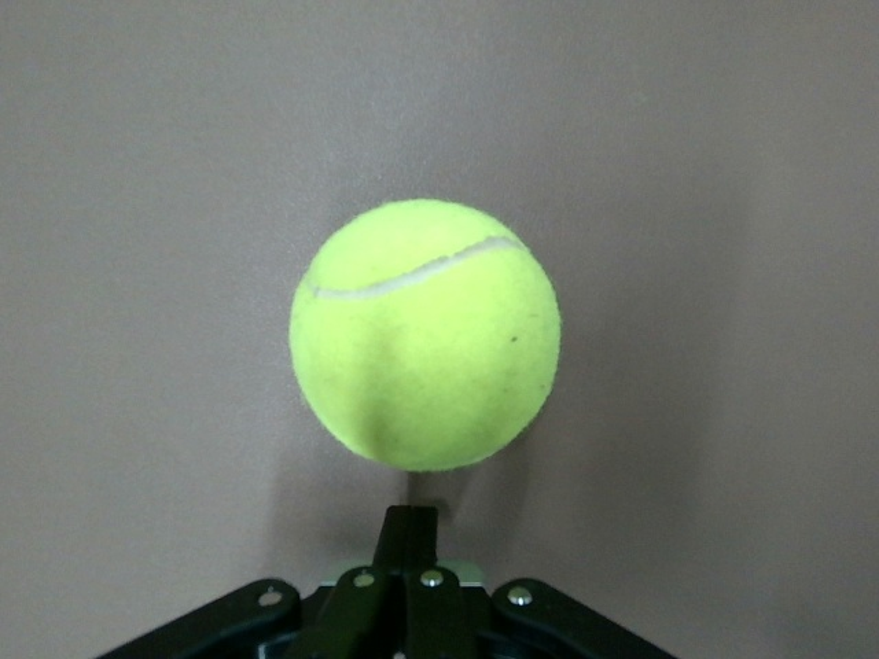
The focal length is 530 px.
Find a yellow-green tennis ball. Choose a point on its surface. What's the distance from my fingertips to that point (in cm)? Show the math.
Where the fingertips would meet: pixel (410, 536), depth: about 16.4 cm
Yellow-green tennis ball: pixel (426, 323), depth: about 10.8 cm
Forward = object depth - fingertip depth = 10.8 - 16.4 = -5.6 cm
Right of the fingertips: about 0.7 cm
Down from the fingertips: about -6.5 cm
Total distance = sqrt(forward^2 + right^2 + down^2) = sqrt((-5.6)^2 + 0.7^2 + (-6.5)^2) = 8.6 cm
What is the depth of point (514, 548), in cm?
16.8
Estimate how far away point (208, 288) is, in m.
0.167
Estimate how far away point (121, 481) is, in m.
0.168
